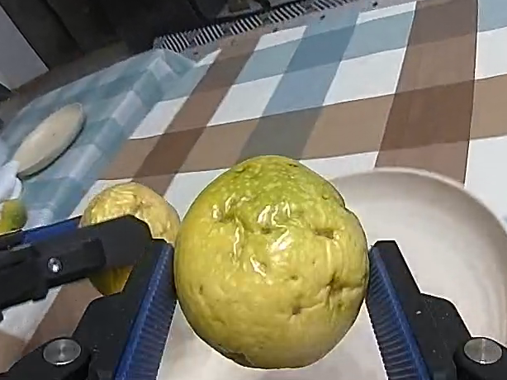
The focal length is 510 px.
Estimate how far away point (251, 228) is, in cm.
10.9
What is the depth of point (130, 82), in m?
1.063
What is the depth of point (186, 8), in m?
2.250
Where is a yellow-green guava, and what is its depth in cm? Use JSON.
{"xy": [270, 272], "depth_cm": 10.4}
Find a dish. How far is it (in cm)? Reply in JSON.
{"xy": [51, 138], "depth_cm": 100.8}
